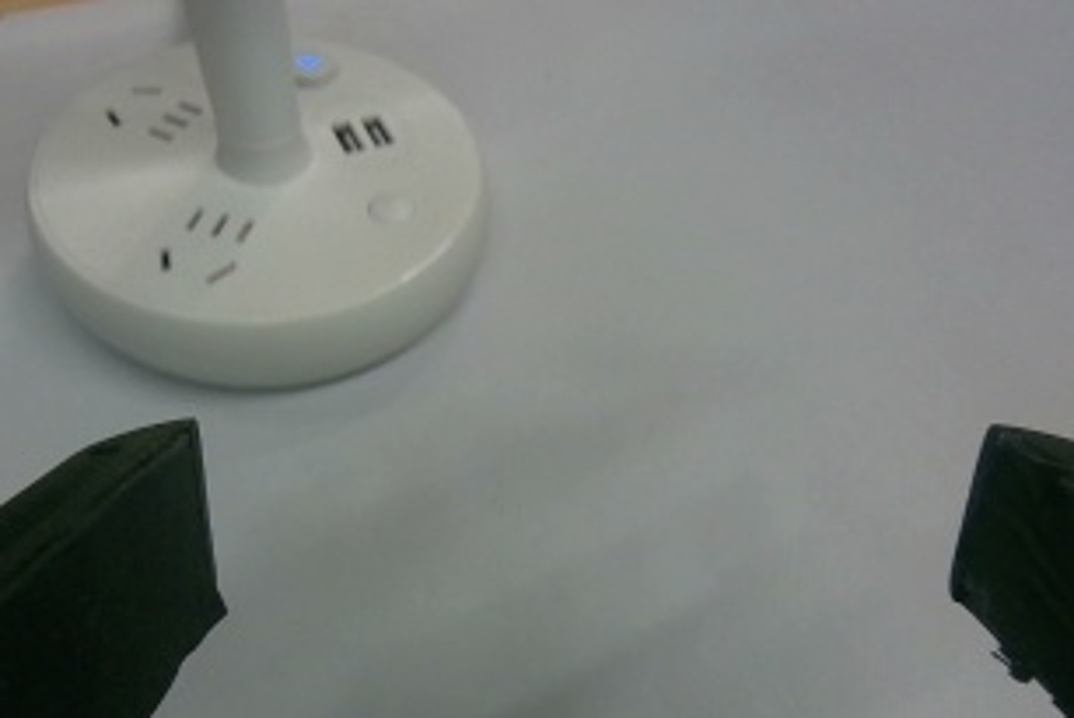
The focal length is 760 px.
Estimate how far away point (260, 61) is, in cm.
17.0
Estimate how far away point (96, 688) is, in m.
0.068
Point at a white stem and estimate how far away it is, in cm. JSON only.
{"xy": [250, 89], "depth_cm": 17.4}
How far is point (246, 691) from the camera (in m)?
0.158
